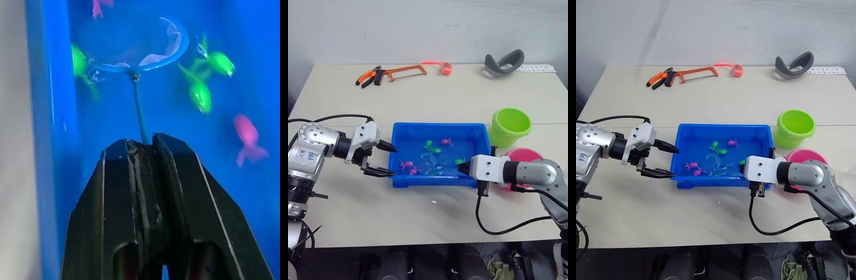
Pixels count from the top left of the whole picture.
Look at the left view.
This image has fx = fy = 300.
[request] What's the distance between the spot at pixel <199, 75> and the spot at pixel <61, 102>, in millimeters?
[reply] Approximately 135 millimeters.
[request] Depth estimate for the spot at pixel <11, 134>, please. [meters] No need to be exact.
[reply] The spot at pixel <11, 134> sits about 0.16 meters away.
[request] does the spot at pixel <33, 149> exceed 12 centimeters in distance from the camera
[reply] Yes.
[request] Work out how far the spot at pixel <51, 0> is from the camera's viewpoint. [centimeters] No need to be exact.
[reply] It's 12 centimeters away.
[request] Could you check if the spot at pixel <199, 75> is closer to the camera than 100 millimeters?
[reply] No.
